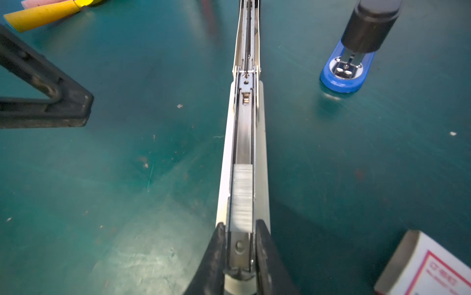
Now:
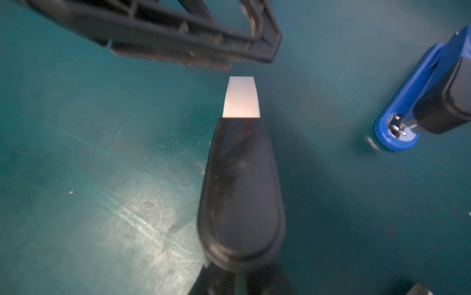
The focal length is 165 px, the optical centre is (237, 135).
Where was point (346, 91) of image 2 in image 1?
[286, 55]
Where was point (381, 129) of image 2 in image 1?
[328, 77]
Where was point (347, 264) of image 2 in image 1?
[316, 226]
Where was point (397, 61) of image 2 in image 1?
[333, 18]
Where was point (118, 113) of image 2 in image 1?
[65, 131]
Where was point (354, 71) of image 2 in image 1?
[292, 37]
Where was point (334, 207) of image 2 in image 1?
[291, 166]
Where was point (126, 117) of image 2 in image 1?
[73, 133]
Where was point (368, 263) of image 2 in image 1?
[341, 219]
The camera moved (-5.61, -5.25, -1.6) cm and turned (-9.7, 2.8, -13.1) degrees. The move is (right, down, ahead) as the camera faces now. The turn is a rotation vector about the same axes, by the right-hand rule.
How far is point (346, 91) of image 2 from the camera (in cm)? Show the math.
Same point in image 1: (286, 55)
Lens distortion: small, but non-square pixels can throw off triangulation
Depth ≈ 18.7 cm
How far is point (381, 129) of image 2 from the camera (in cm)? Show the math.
Same point in image 1: (328, 77)
Lens distortion: small
With the camera's turn undone = (328, 77) rotated by (9.7, -2.8, 13.1) degrees = (338, 69)
Shift in y = 69 - 129 = -60 px
Pixels from centre = 69 - 135 = -66 px
Depth = (focal length * move down - pixels from centre * move ahead) / shift = (165 * (-5.25) - (-66) * (-1.6)) / (-60) = (-866.25 - 105.6) / (-60) = -971.85 / (-60) = 16.2 cm
